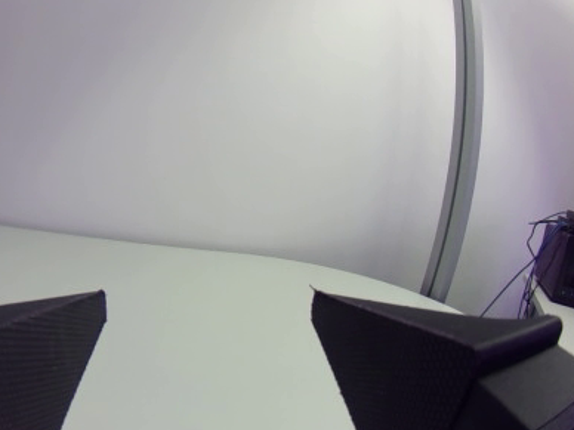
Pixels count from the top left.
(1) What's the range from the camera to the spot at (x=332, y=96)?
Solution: 784 millimetres.
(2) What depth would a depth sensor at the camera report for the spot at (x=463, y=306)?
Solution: 1064 millimetres.
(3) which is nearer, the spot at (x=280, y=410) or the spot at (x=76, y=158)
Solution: The spot at (x=280, y=410).
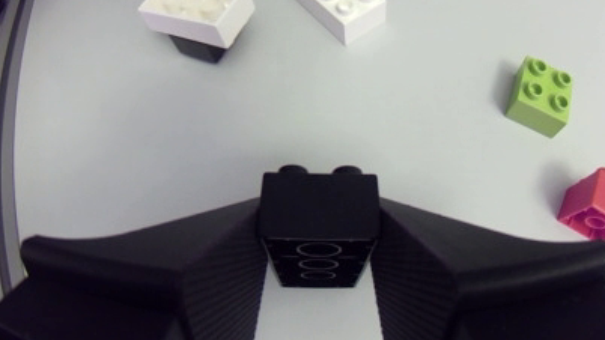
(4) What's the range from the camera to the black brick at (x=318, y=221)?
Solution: 92 millimetres.
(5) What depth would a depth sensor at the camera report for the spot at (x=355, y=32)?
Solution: 182 millimetres.
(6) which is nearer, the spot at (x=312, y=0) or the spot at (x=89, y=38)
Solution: The spot at (x=312, y=0).
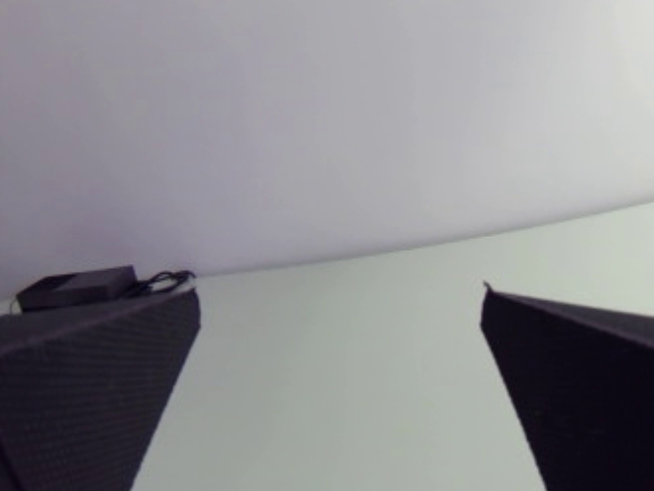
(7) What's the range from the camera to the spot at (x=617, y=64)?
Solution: 644 millimetres.
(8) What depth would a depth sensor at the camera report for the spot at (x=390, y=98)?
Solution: 719 millimetres.
